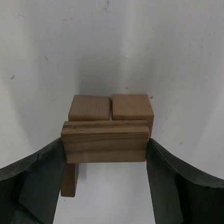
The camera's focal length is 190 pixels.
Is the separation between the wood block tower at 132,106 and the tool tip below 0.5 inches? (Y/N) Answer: N
